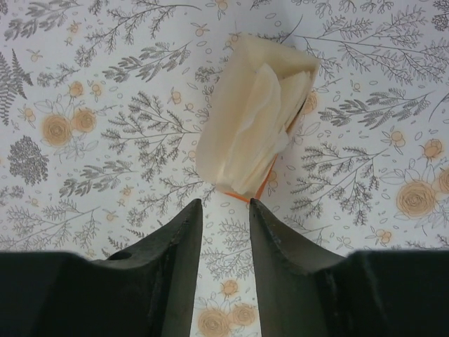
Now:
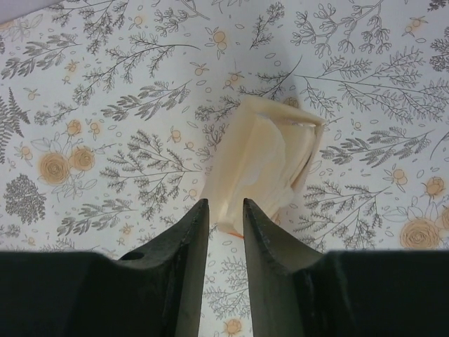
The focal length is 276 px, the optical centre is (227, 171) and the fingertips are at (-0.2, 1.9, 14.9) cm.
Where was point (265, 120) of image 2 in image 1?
[261, 64]
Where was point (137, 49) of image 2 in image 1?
[139, 10]
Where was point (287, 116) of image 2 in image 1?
[283, 61]
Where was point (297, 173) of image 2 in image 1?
[292, 118]
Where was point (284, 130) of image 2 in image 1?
[280, 76]
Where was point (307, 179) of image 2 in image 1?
[305, 140]
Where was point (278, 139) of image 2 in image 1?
[274, 83]
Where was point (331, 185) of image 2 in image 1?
[329, 147]
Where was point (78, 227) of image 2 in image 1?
[80, 188]
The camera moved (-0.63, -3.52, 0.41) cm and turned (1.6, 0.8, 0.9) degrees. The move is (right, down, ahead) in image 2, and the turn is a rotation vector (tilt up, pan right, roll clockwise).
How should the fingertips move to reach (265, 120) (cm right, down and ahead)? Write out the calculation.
In image 1: (261, 64)
Lens distortion: small
Corrected for the turn = (261, 64) rotated by (-1.6, -0.8, -0.9) degrees = (255, 72)
Shift in y = 72 - 120 = -48 px
Pixels from centre = 72 - 171 = -99 px
Depth = (focal length * move down - pixels from centre * move ahead) / shift = (276 * (-3.52) - (-99) * 0.41) / (-48) = (-971.52 - (-40.59)) / (-48) = -930.93 / (-48) = 19.4 cm
Right of the camera = (x - centre x) * depth / focal length = (265 - 227) * 19.4 / 276 = 2.7 cm
Down from the camera = (y - centre y) * depth / focal length = (120 - 171) * 19.4 / 276 = -3.6 cm
Offset = (right, down, depth) - fingertips = (2.7, -3.6, 19.4) - (-0.2, 1.9, 14.9) = (2.9, -5.5, 4.5) cm
Is that point where the fingertips would close? no
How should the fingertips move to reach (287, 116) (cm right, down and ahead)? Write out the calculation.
In image 1: (283, 61)
Lens distortion: small
Corrected for the turn = (283, 61) rotated by (-1.6, -0.8, -0.9) degrees = (277, 69)
Shift in y = 69 - 116 = -47 px
Pixels from centre = 69 - 171 = -102 px
Depth = (focal length * move down - pixels from centre * move ahead) / shift = (276 * (-3.52) - (-102) * 0.41) / (-47) = (-971.52 - (-41.82)) / (-47) = -929.7 / (-47) = 19.8 cm
Right of the camera = (x - centre x) * depth / focal length = (287 - 227) * 19.8 / 276 = 4.3 cm
Down from the camera = (y - centre y) * depth / focal length = (116 - 171) * 19.8 / 276 = -3.9 cm
Offset = (right, down, depth) - fingertips = (4.3, -3.9, 19.8) - (-0.2, 1.9, 14.9) = (4.5, -5.8, 4.9) cm
Is that point where the fingertips would close? no
